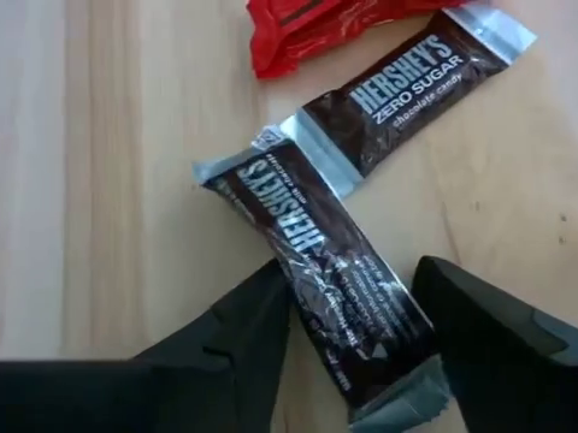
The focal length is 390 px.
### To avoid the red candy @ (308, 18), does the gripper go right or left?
right

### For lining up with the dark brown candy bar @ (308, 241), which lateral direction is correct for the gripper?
left

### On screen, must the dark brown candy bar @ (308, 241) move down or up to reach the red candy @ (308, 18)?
up

